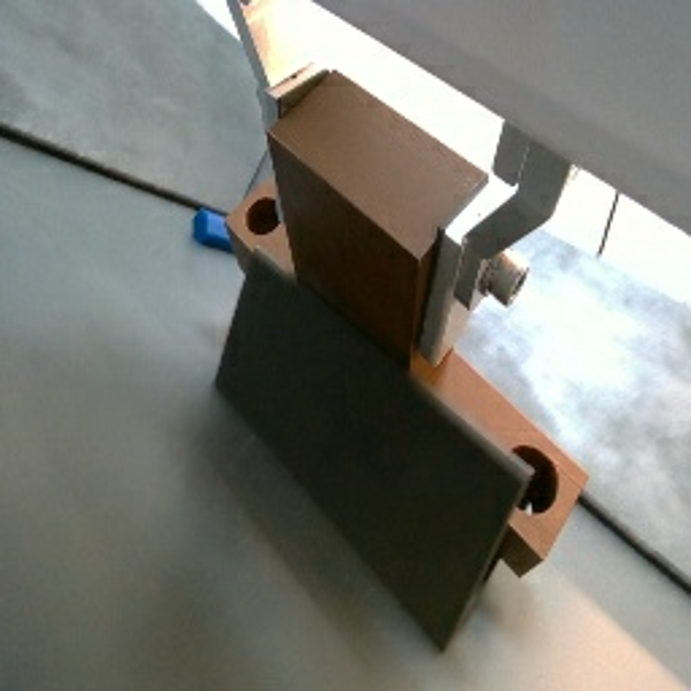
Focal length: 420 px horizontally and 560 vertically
distance camera to pixel (168, 190) ... 0.430 m
nearer the camera, pixel (211, 198) or pixel (295, 230) ... Pixel (295, 230)
straight-line distance pixel (557, 365) to pixel (211, 198) ... 0.378 m
estimated depth of pixel (71, 322) ... 0.167 m
pixel (85, 136) depth ... 0.364 m
pixel (557, 365) or pixel (255, 63) in front ... Pixel (255, 63)
est. distance pixel (295, 230) to pixel (255, 63) ... 0.040 m
